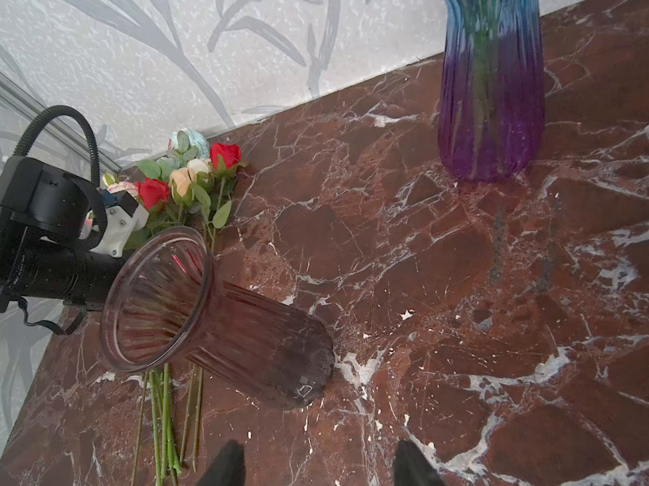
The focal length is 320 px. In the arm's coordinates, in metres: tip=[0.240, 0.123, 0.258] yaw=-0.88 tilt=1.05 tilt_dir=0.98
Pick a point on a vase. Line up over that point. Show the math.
Vase: pixel (490, 107)
Going straight down, the gripper lands at: (434, 460)
Gap right in the image: about 0.115 m
Gap up in the image: about 0.273 m
Image right, in the arm's axes = (cos(yaw), sin(yaw)) = (cos(-0.88), sin(-0.88)) = (0.637, -0.771)
Image up, in the arm's axes = (-sin(yaw), cos(yaw)) = (0.771, 0.637)
Move = gap right * image right + gap up * image up = 0.115 * (0.637, -0.771) + 0.273 * (0.771, 0.637) = (0.284, 0.085) m
New position = tip + move = (0.240, 0.123) + (0.284, 0.085) = (0.524, 0.208) m
Distance to move = sqrt(0.284^2 + 0.085^2) = 0.296 m
Lined up before moving (within 0.02 m)? 0.296 >= 0.02, so no
